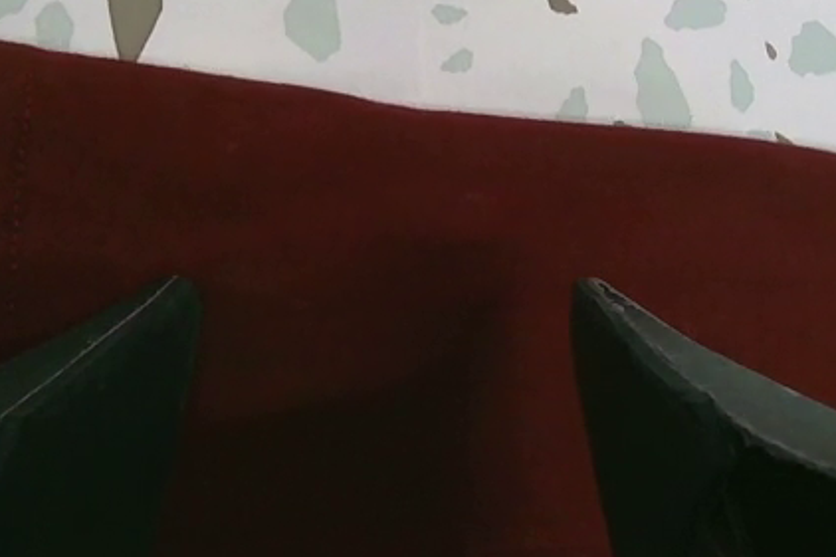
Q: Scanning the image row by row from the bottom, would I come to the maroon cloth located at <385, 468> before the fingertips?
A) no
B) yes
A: B)
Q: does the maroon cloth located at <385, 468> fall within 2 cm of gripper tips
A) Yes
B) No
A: B)
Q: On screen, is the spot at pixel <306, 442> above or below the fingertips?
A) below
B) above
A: A)
